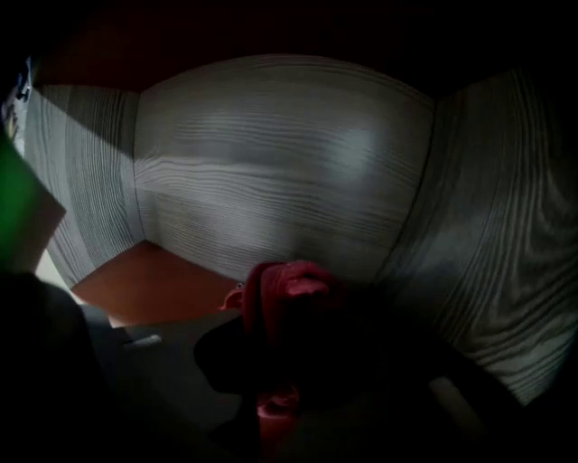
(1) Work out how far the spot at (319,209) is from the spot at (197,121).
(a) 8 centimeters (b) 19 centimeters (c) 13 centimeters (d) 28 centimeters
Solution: (c) 13 centimeters
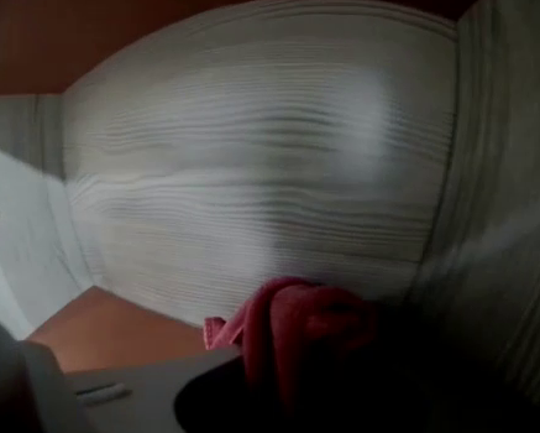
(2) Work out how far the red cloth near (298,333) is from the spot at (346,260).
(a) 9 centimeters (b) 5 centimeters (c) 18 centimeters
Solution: (b) 5 centimeters
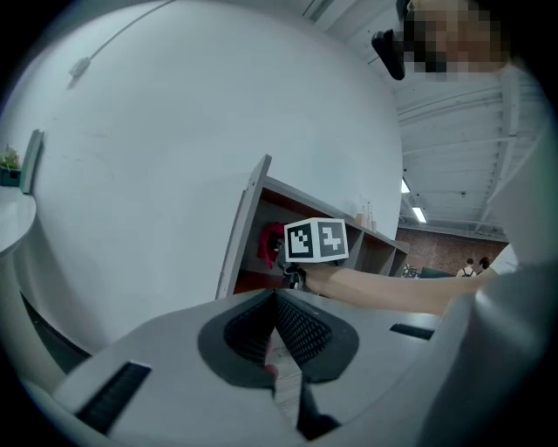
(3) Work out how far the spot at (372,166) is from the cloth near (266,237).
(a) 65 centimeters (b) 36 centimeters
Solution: (a) 65 centimeters
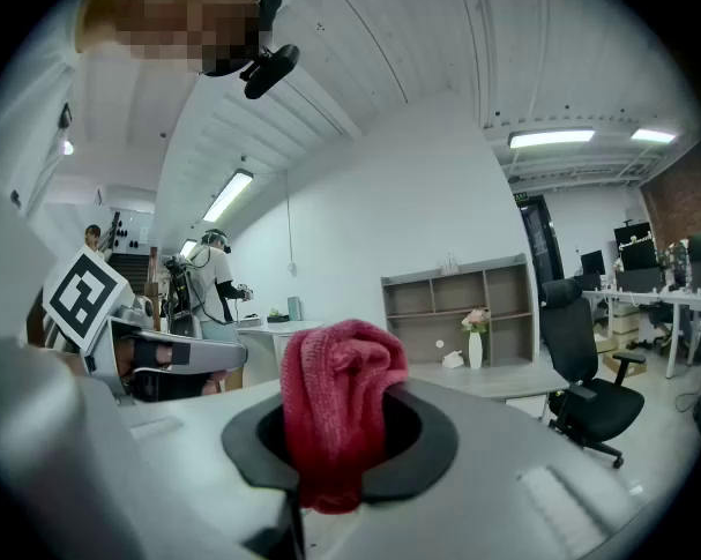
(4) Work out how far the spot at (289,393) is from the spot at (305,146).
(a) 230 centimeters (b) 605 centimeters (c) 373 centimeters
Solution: (a) 230 centimeters
